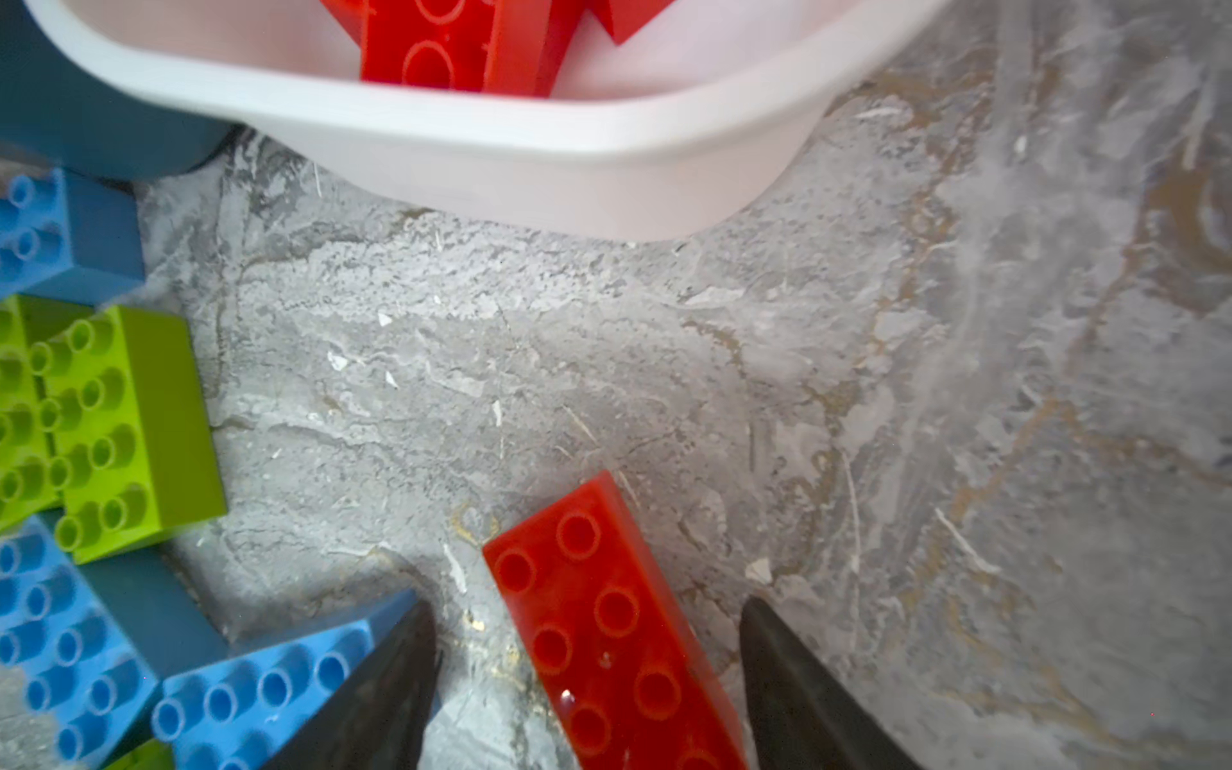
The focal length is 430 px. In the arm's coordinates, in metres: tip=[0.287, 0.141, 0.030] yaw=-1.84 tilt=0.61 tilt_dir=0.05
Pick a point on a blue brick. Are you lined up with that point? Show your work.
Blue brick: at (79, 247)
Going straight down, the gripper lands at: (581, 622)
Offset right in the image ~ -0.158 m
Offset up in the image ~ 0.092 m
Image right, in the arm's axes = (cos(yaw), sin(yaw)) = (cos(-1.84), sin(-1.84)) = (-0.266, -0.964)
Image up, in the arm's axes = (-sin(yaw), cos(yaw)) = (0.964, -0.266)
Move = offset right * image right + offset up * image up = -0.158 * (-0.266, -0.964) + 0.092 * (0.964, -0.266) = (0.131, 0.128) m
New position = tip + move = (0.287, 0.141) + (0.131, 0.128) = (0.418, 0.269) m
Distance to move = sqrt(0.131**2 + 0.128**2) = 0.183 m
Lined up (within 0.02 m)? 0.183 >= 0.02, so no
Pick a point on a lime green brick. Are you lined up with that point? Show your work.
Lime green brick: at (122, 410)
Going straight down, the gripper lands at: (581, 622)
Offset right in the image ~ -0.133 m
Offset up in the image ~ 0.044 m
Image right, in the arm's axes = (cos(yaw), sin(yaw)) = (cos(-1.84), sin(-1.84)) = (-0.266, -0.964)
Image up, in the arm's axes = (-sin(yaw), cos(yaw)) = (0.964, -0.266)
Move = offset right * image right + offset up * image up = -0.133 * (-0.266, -0.964) + 0.044 * (0.964, -0.266) = (0.078, 0.117) m
New position = tip + move = (0.287, 0.141) + (0.078, 0.117) = (0.365, 0.258) m
Distance to move = sqrt(0.078**2 + 0.117**2) = 0.141 m
Lined up (within 0.02 m)? 0.141 >= 0.02, so no
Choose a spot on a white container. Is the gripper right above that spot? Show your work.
White container: at (677, 119)
Going straight down, the gripper lands at: (581, 622)
Offset right in the image ~ 0.023 m
Offset up in the image ~ 0.073 m
Image right, in the arm's axes = (cos(yaw), sin(yaw)) = (cos(-1.84), sin(-1.84)) = (-0.266, -0.964)
Image up, in the arm's axes = (-sin(yaw), cos(yaw)) = (0.964, -0.266)
Move = offset right * image right + offset up * image up = 0.023 * (-0.266, -0.964) + 0.073 * (0.964, -0.266) = (0.064, -0.042) m
New position = tip + move = (0.287, 0.141) + (0.064, -0.042) = (0.351, 0.099) m
Distance to move = sqrt(0.064**2 + (-0.042)**2) = 0.077 m
Lined up (within 0.02 m)? 0.077 >= 0.02, so no
